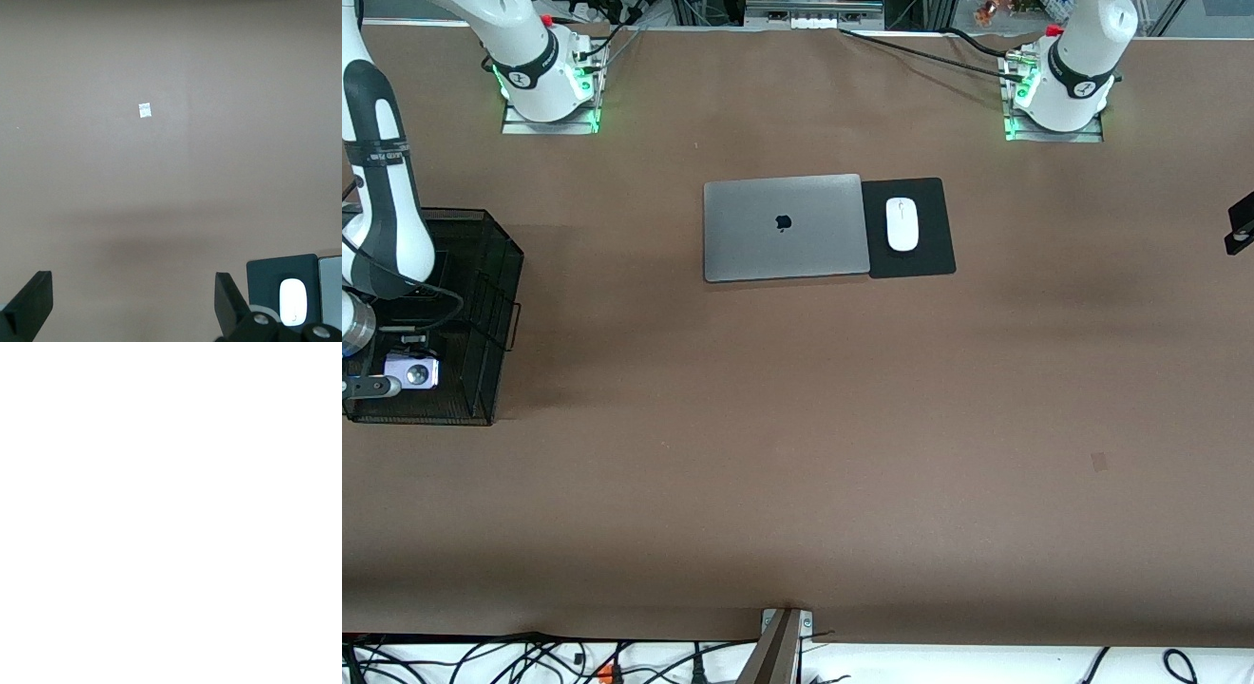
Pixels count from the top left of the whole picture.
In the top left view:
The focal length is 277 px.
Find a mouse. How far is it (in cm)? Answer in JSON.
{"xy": [292, 311], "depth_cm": 61.6}
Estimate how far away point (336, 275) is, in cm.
61.6
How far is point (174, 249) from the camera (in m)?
0.622
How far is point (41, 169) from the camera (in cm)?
60.6
